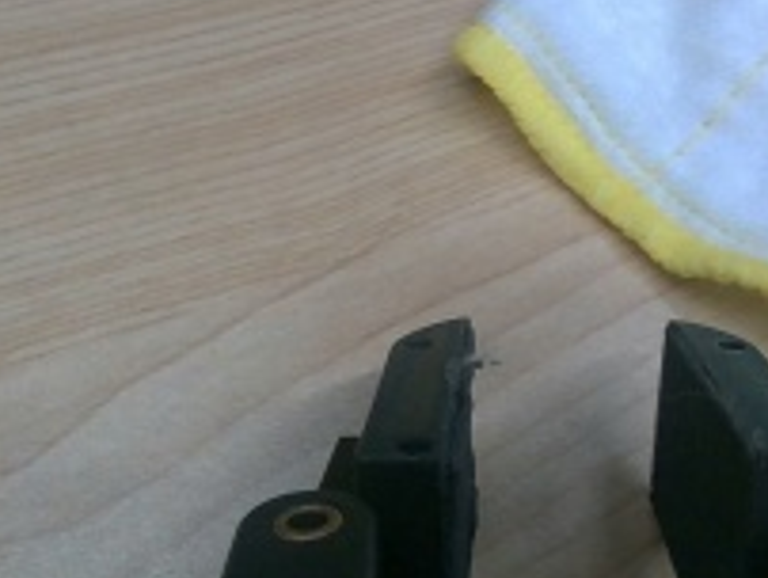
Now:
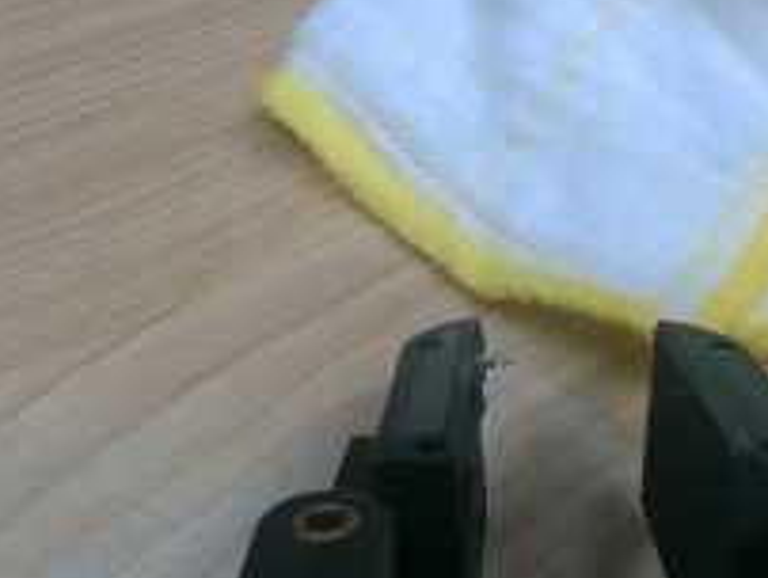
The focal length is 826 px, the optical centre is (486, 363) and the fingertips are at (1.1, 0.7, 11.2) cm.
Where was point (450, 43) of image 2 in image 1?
[650, 18]
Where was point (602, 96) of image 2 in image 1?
out of view
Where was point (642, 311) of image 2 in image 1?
out of view
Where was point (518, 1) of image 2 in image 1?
out of view
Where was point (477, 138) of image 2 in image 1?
[673, 115]
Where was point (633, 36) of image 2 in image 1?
out of view
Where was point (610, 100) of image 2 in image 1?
out of view
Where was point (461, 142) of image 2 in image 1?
[658, 117]
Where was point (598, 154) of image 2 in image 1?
out of view
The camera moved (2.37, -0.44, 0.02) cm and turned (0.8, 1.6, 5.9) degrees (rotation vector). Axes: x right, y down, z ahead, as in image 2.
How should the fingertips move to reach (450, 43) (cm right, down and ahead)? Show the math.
Match in image 1: (650, 18)
Lens distortion: small
With the camera's turn undone = (650, 18) rotated by (-0.8, -1.6, -5.9) degrees = (590, 19)
Shift in x = 590 - 450 = 140 px
Pixels from centre = 590 - 486 = 104 px
Depth = (focal length × move right - pixels from centre × move ahead) / shift = (826 × 2.37 - 104 × 0.02) / 140 = (1957.62 - 2.08) / 140 = 1955.54 / 140 = 14.0 cm
Right of the camera = (x - centre x) × depth / focal length = (450 - 486) × 14.0 / 826 = -0.6 cm
Down from the camera = (y - centre y) × depth / focal length = (43 - 363) × 14.0 / 826 = -5.4 cm
From the fingertips = (right, down, depth) - fingertips = (-0.6, -5.4, 14.0) - (1.1, 0.7, 11.2) = (-1.7, -6.1, 2.8) cm
Between the fingers? no
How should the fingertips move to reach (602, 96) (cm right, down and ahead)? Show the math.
Match in image 1: out of view, so can't triangulate
Depth by eye ≈ 13.3 cm
Right of the camera = (x - centre x) × depth / focal length = (602 - 486) × 13.3 / 826 = 1.9 cm
Down from the camera = (y - centre y) × depth / focal length = (96 - 363) × 13.3 / 826 = -4.3 cm
From the fingertips = (right, down, depth) - fingertips = (1.9, -4.3, 13.3) - (1.1, 0.7, 11.2) = (0.8, -5.0, 2.1) cm
Between the fingers? no
